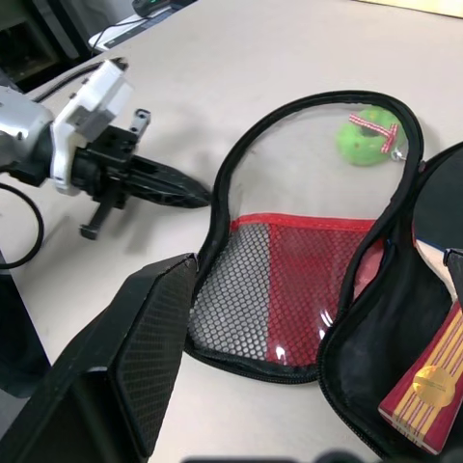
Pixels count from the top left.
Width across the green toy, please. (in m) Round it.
~0.06 m
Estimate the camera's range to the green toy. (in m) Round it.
~0.32 m
